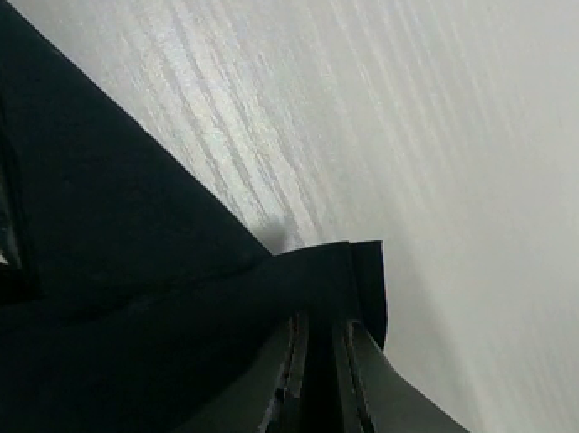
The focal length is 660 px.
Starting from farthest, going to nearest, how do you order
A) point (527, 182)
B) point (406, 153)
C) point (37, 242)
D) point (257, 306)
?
point (527, 182), point (406, 153), point (257, 306), point (37, 242)

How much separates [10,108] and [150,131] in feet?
0.09

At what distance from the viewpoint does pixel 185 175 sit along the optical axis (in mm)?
146

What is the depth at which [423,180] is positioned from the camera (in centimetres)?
18.1

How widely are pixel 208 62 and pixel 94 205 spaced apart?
0.133 ft

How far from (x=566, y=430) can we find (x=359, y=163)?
0.13m

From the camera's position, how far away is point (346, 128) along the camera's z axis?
6.60 inches

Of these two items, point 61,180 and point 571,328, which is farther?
point 571,328

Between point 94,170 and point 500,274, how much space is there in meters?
0.13

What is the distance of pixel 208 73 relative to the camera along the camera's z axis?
0.15 meters

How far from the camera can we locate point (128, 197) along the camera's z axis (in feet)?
0.45

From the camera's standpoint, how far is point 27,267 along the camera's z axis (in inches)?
5.13

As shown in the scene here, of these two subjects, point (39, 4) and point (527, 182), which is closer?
point (39, 4)

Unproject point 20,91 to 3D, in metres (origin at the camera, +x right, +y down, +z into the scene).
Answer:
(-0.050, -0.023, 0.127)

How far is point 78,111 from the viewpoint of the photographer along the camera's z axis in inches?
5.22

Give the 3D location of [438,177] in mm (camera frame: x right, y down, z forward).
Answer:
(42, -11, 184)

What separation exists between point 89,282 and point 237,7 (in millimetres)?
68

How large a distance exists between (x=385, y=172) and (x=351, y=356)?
6.9 cm

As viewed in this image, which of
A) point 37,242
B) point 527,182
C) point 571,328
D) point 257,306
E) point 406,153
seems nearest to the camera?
point 37,242

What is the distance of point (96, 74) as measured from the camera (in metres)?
0.14

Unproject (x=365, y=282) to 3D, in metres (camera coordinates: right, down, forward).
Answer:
(0.019, 0.017, 0.166)

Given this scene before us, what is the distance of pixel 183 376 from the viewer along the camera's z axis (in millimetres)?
147

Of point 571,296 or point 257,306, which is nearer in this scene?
point 257,306
